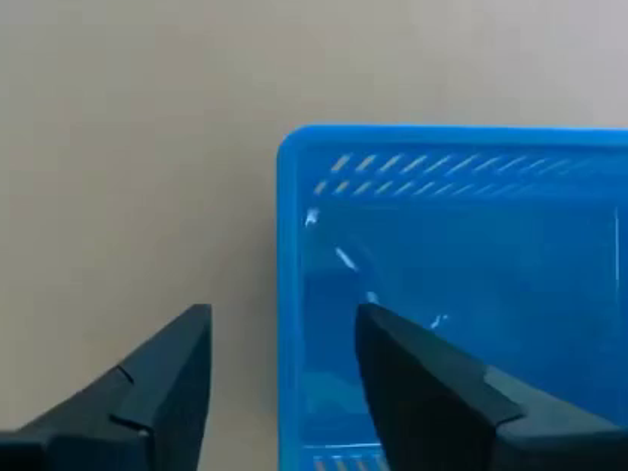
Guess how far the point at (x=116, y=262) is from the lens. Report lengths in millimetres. 171mm
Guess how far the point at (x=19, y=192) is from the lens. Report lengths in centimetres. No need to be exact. 16cm
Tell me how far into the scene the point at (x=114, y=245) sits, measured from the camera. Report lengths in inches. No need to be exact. 7in
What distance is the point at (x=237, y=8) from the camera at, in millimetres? 178mm
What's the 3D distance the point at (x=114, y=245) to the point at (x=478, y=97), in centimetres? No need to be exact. 14cm
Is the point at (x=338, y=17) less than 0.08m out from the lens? No
